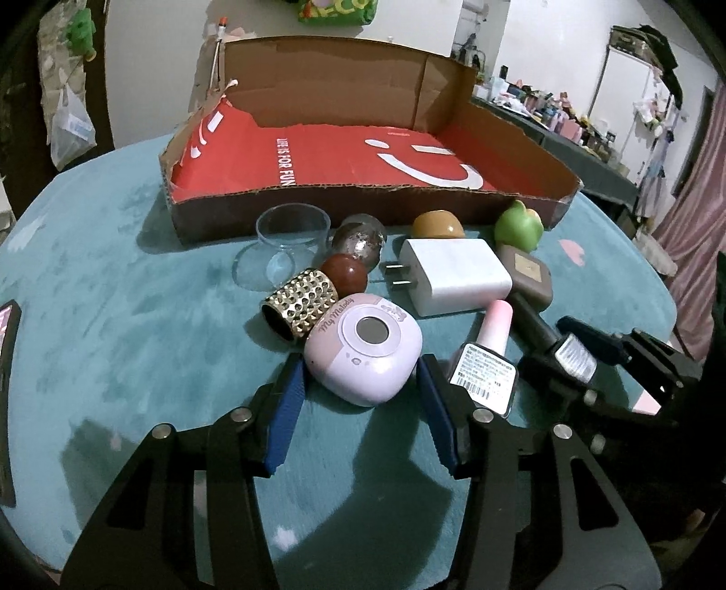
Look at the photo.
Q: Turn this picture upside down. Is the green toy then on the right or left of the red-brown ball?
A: left
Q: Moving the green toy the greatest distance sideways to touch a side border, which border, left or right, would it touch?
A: left
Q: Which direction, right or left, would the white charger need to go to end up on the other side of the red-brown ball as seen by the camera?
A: left
